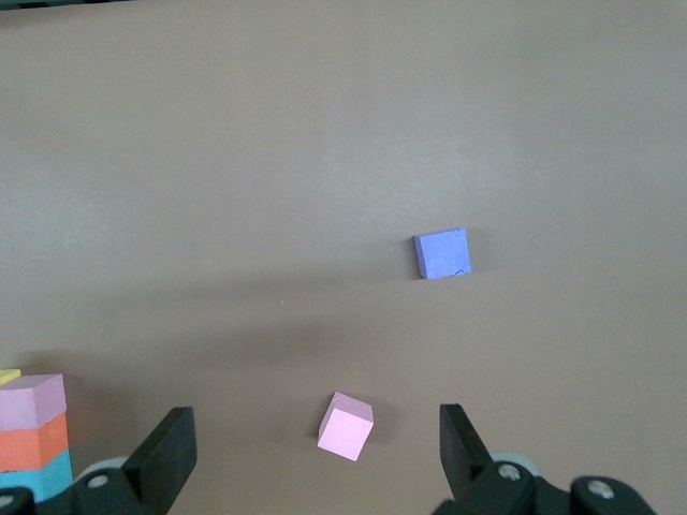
What's the range from the camera to the spot at pixel (330, 137)?
a. 599 mm
b. 100 mm
c. 329 mm
d. 181 mm
Answer: a
What's the camera depth reading for the spot at pixel (526, 259)?
a. 880 mm
b. 609 mm
Answer: b
what is distance between the spot at pixel (278, 421) and the spot at pixel (557, 89)
a. 638 mm
b. 323 mm
c. 1260 mm
Answer: a
Give me the range from the camera to the spot at pixel (345, 96).
a. 593 mm
b. 385 mm
c. 914 mm
d. 250 mm
Answer: a
What distance is the spot at pixel (424, 309) from the camera at?
a. 2828 mm
b. 6054 mm
c. 1321 mm
d. 617 mm
Answer: d
Report the depth value at the spot at pixel (617, 128).
a. 1183 mm
b. 591 mm
Answer: b
